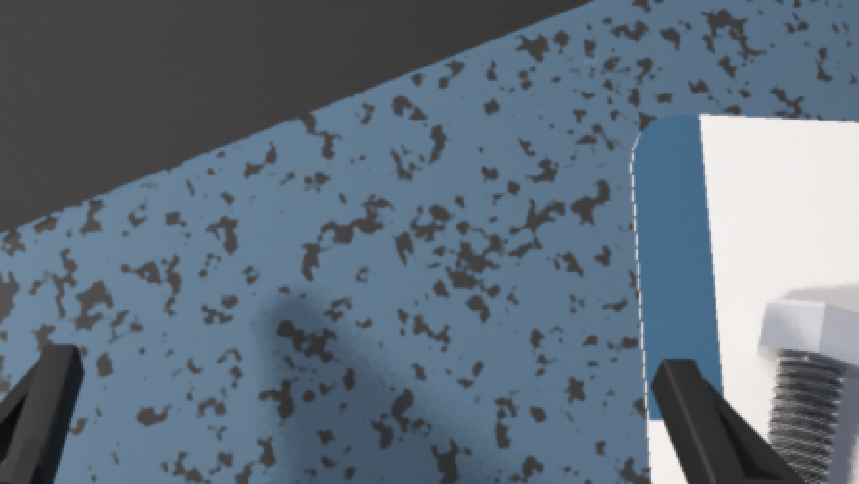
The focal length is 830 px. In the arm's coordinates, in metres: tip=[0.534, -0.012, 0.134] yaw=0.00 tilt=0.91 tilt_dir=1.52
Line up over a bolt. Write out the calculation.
Bolt: at (804, 415)
Where the gripper would land, going straight down: (340, 366)
Error right in the picture ~ 0.084 m
Error up in the picture ~ -0.006 m
Picture right, in the arm's axes = (cos(yaw), sin(yaw)) = (cos(0.00), sin(0.00)) = (1.000, 0.000)
Picture up, in the arm's axes = (-sin(yaw), cos(yaw)) = (0.000, 1.000)
Move = error right * picture right + error up * picture up = 0.084 * (1.000, 0.000) + (-0.006) * (0.000, 1.000) = (0.084, -0.006) m
Target = tip + move = (0.534, -0.012) + (0.084, -0.006) = (0.618, -0.018) m
Length of the move = sqrt(0.084**2 + (-0.006)**2) = 0.084 m
Lined up already (within 0.02 m)? 0.084 >= 0.02, so no
